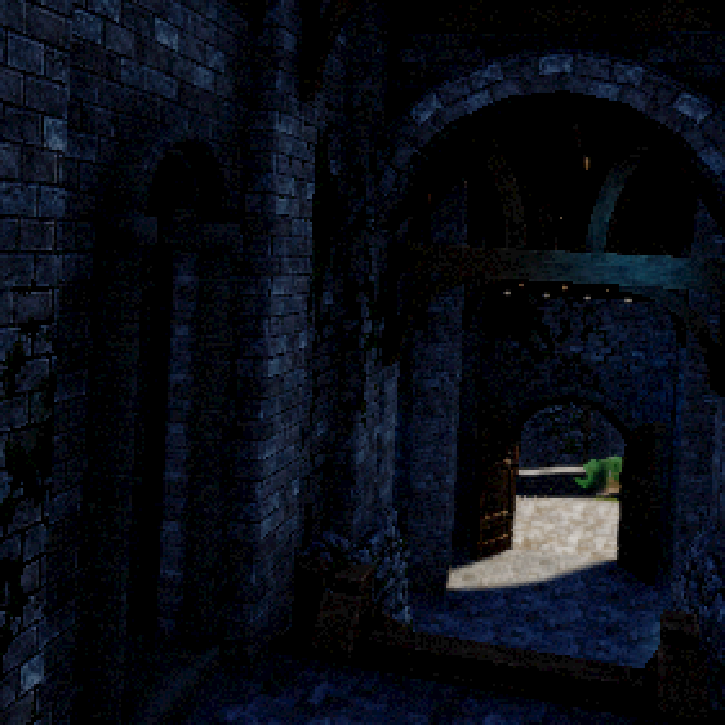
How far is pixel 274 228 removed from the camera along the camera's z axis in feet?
24.4

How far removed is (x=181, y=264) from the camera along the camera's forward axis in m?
6.66

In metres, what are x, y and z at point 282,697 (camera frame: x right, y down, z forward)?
(-0.65, 2.82, 7.54)

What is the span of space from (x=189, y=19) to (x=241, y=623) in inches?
208

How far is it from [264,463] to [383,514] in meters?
4.48

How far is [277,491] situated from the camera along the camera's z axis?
8139 mm

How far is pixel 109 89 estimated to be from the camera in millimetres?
5370

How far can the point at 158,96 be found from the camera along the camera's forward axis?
592cm

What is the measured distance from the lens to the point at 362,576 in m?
8.11

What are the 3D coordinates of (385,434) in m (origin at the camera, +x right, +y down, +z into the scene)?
(0.37, 0.94, 11.81)

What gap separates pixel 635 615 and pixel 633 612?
112mm

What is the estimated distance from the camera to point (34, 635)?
492cm

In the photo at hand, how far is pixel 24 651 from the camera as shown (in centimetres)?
485

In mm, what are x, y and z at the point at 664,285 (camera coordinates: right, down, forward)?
(3847, -1018, 10169)

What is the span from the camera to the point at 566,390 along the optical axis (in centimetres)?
1886

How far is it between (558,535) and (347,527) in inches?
463
